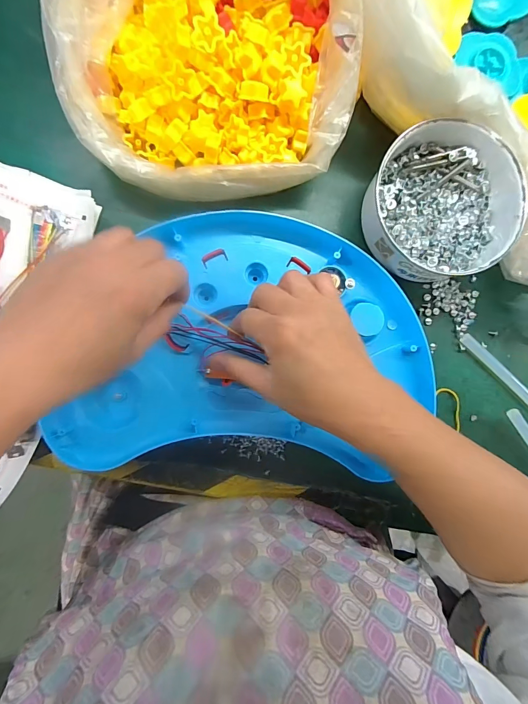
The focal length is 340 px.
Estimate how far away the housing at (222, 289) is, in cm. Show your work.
Opposite edges: (54, 411), (436, 411)
True size ≈ 34.5 cm
Apparent size = 436 − 54 = 382 px
Depth = focal length × true size / apparent size = 340 × 34.5 / 382 = 30.7 cm
